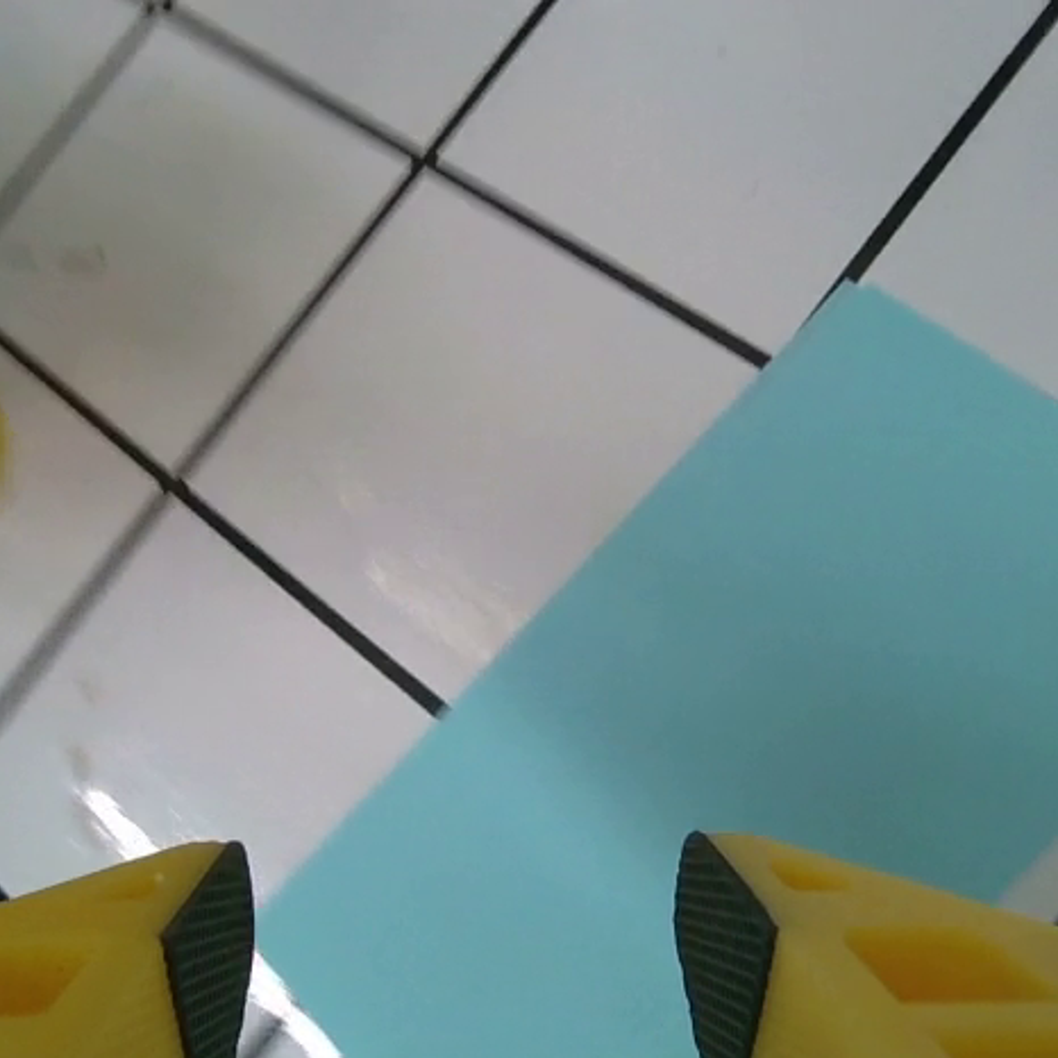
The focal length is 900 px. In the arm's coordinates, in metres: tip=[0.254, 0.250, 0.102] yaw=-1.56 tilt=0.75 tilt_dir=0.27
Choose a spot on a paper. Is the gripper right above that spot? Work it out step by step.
Paper: at (809, 682)
Spot straight below the gripper: (569, 837)
Offset right in the picture: about 0.048 m
Offset up in the picture: about 0.028 m
Picture right, in the arm's axes = (cos(yaw), sin(yaw)) = (cos(-1.56), sin(-1.56)) = (0.011, -1.000)
Picture up, in the arm's axes = (-sin(yaw), cos(yaw)) = (1.000, 0.011)
Move = offset right * picture right + offset up * picture up = 0.048 * (0.011, -1.000) + 0.028 * (1.000, 0.011) = (0.029, -0.048) m
Target = tip + move = (0.254, 0.250) + (0.029, -0.048) = (0.283, 0.202) m
Distance to move = sqrt(0.029^2 + (-0.048)^2) = 0.056 m
Lined up (within 0.02 m)? 0.056 >= 0.02, so no
